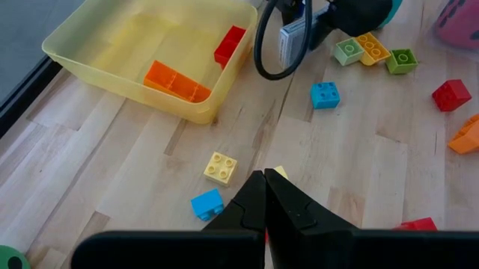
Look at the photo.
### Which side of the orange block seen at [465, 142], left or right in the image, would need padding to protect it from a sideways knock against the blue block seen at [206, 204]?
left

### If the image is rotated 180 degrees, which side of the orange block seen at [465, 142] does the blue block seen at [206, 204] end up on: left or right?
right

### To tow the red plastic block seen at [451, 96] toward the nearer side edge of the picture, do you pull it left?
no

### If a vertical line is drawn on the image halfway between the small yellow block seen at [220, 169] and the red plastic block seen at [451, 96], is the small yellow block seen at [220, 169] to its left or right?
left

